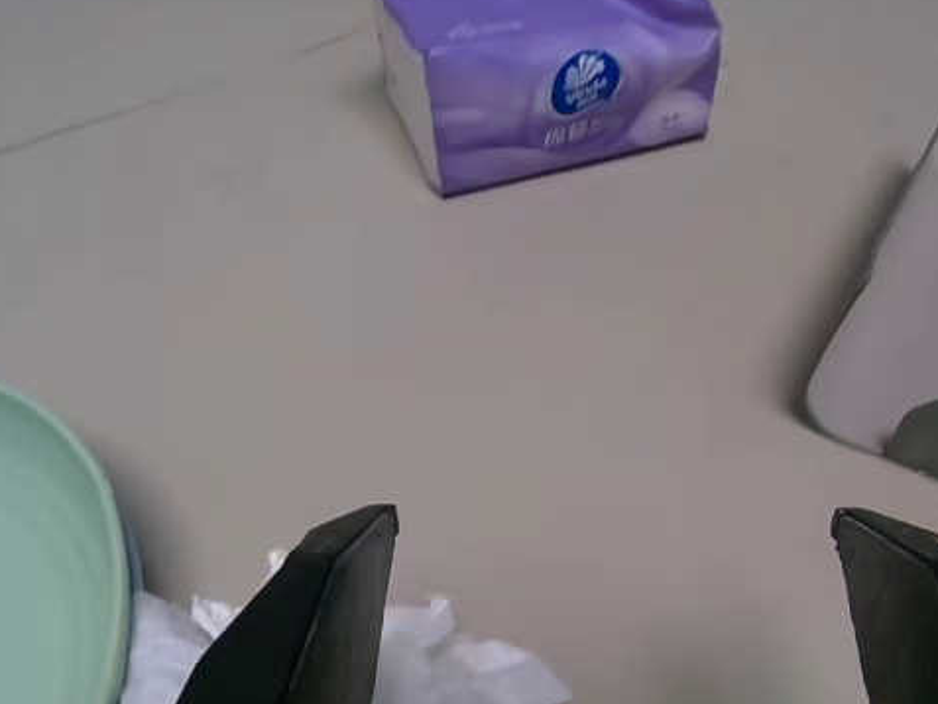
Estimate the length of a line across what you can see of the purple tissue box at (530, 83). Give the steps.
Real size: about 13.3 cm
Edge pixels: (386, 83), (714, 83)
Size in the image = 714 - 386 = 328 px
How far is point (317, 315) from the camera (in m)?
0.263
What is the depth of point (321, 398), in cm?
24.0
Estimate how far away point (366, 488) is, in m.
0.218
